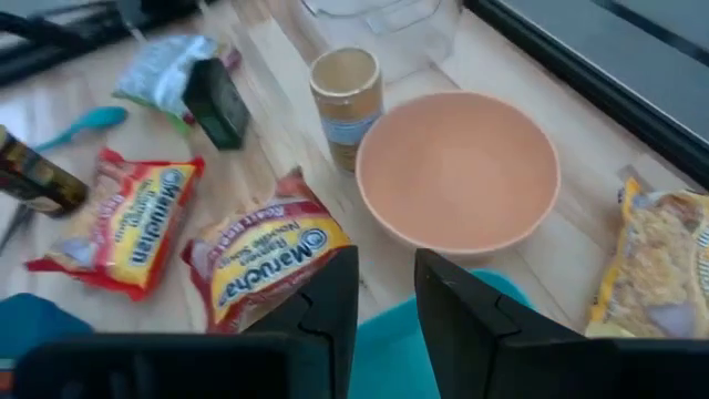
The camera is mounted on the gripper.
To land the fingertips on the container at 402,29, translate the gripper 4 cm right, 9 cm up and 31 cm forward.
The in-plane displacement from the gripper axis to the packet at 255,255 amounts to 9 cm left and 8 cm down.
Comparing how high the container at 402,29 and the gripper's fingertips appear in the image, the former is higher.
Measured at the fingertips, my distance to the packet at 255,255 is 19 cm.
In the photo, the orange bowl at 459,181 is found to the right of the gripper.
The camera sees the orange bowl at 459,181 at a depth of 33 cm.
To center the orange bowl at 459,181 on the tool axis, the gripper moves 9 cm right and 4 cm down.
